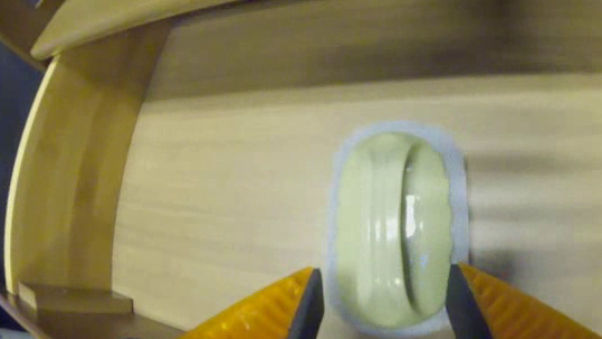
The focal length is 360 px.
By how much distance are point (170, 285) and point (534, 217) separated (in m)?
0.241

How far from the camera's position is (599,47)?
17.3cm

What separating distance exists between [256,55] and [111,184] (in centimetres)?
17.0

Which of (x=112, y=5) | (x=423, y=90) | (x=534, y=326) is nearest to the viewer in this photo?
(x=534, y=326)

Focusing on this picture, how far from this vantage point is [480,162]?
189 millimetres

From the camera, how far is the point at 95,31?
0.171 m

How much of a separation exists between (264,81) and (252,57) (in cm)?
3.1

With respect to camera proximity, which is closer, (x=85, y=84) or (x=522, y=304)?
(x=522, y=304)

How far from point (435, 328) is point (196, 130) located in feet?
0.733

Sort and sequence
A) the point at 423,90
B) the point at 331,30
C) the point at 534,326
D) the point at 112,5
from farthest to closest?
the point at 331,30, the point at 423,90, the point at 112,5, the point at 534,326

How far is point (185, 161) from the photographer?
0.261 metres

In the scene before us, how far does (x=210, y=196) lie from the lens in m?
0.244

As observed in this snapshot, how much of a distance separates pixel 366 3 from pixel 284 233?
0.205 meters

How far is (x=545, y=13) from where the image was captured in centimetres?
19.5

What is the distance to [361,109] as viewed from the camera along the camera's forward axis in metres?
0.226

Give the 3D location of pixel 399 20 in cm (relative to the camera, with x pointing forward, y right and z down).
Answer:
(23.8, 6.9, -12.6)

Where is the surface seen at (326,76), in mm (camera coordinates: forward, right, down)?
(243, 16, -74)

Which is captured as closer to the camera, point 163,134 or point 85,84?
point 85,84

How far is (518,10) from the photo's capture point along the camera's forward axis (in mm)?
205

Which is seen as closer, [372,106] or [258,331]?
[258,331]

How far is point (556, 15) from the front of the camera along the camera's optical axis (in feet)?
0.628

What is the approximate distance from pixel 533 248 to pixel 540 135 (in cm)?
7.8

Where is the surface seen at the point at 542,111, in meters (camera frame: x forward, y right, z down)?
(0.182, 0.146, -0.039)
